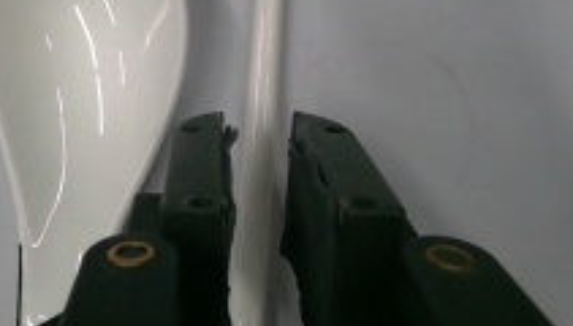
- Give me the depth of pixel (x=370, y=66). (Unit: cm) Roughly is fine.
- 13 cm
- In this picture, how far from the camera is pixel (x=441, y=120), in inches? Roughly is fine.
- 5 in
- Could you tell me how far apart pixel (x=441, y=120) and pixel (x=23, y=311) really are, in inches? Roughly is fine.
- 4 in
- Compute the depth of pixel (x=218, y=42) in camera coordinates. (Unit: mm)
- 126 mm
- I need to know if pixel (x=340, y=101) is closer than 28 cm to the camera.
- yes
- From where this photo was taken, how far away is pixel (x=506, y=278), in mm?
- 69 mm
